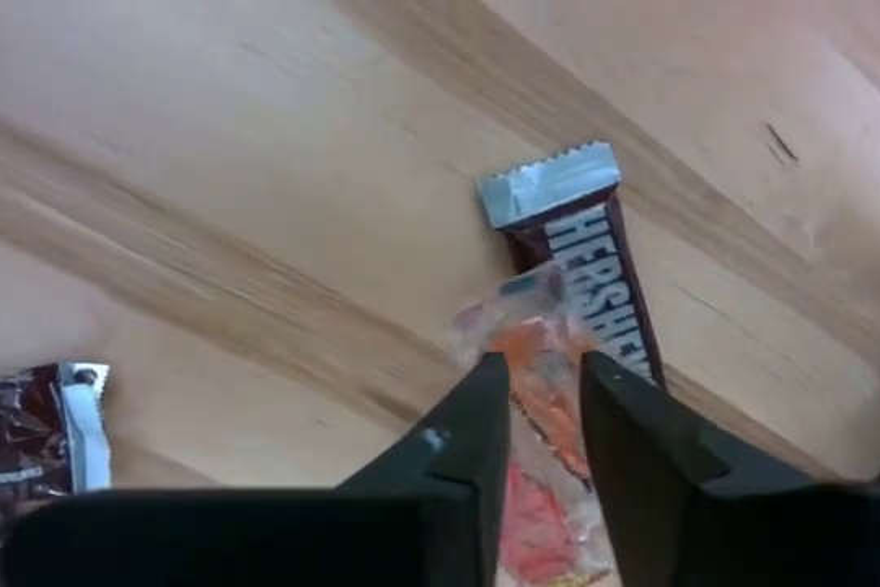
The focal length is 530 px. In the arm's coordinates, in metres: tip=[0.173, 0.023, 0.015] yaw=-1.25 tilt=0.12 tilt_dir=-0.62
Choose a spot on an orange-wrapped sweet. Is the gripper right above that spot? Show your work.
Orange-wrapped sweet: pixel (538, 473)
Where the gripper would land: (539, 338)
Offset right in the picture ≈ 0.000 m
Offset up in the picture ≈ -0.038 m
Picture right, in the arm's axes = (cos(yaw), sin(yaw)) = (cos(-1.25), sin(-1.25)) = (0.315, -0.949)
Picture up, in the arm's axes = (-sin(yaw), cos(yaw)) = (0.949, 0.315)
Move = offset right × picture right + offset up × picture up = 0.000 × (0.315, -0.949) + (-0.038) × (0.949, 0.315) = (-0.036, -0.012) m
Goal = tip + move = (0.173, 0.023) + (-0.036, -0.012) = (0.137, 0.011) m
Distance to move = √((-0.036)² + (-0.012)²) = 0.038 m
Lined up (within 0.02 m)? 0.038 ≥ 0.02, so no
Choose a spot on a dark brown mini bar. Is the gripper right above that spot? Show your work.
Dark brown mini bar: pixel (589, 268)
Where the gripper would land: (539, 338)
Offset right in the picture ≈ 0.011 m
Offset up in the picture ≈ 0.017 m
Picture right, in the arm's axes = (cos(yaw), sin(yaw)) = (cos(-1.25), sin(-1.25)) = (0.315, -0.949)
Picture up, in the arm's axes = (-sin(yaw), cos(yaw)) = (0.949, 0.315)
Move = offset right × picture right + offset up × picture up = 0.011 × (0.315, -0.949) + 0.017 × (0.949, 0.315) = (0.020, -0.005) m
Goal = tip + move = (0.173, 0.023) + (0.020, -0.005) = (0.193, 0.018) m
Distance to move = √(0.020² + (-0.005)²) = 0.021 m
Lined up (within 0.02 m)? 0.021 ≥ 0.02, so no
